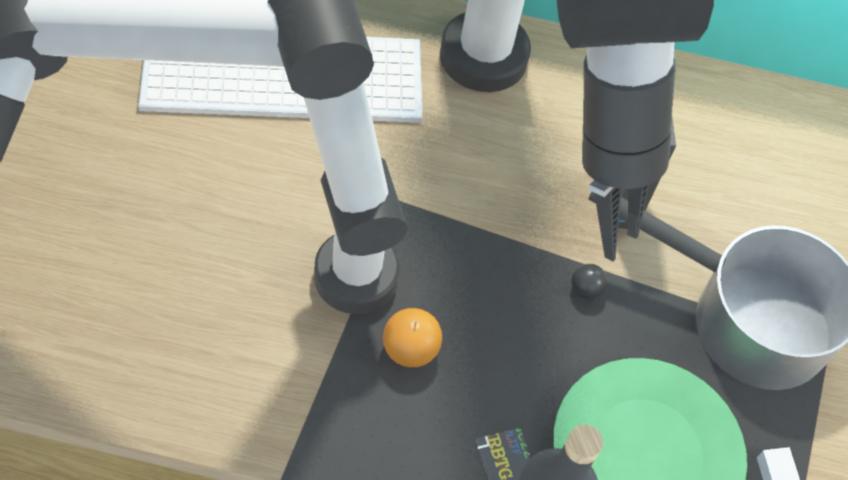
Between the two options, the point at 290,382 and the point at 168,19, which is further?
the point at 290,382

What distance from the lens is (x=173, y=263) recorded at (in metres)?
1.457

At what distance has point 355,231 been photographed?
1.292 meters

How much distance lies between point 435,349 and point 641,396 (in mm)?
247

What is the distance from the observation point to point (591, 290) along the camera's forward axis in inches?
57.41

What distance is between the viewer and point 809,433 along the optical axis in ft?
4.682

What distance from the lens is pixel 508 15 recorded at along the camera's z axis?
154.3 cm

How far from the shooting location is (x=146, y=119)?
1.558 m

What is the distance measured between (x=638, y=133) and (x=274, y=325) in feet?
1.865

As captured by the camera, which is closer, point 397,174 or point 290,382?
point 290,382

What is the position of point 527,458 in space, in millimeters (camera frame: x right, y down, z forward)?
(115, 243, 1375)

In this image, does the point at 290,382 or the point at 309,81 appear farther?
the point at 290,382

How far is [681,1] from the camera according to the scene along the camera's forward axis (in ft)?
3.061

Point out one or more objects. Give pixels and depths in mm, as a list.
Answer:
- ball (589,281): 1456 mm

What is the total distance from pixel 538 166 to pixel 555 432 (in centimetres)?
36.9

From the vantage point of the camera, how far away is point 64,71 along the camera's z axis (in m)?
1.583

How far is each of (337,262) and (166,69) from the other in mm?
378

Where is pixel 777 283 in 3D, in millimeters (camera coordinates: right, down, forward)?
(435, 54, 1523)
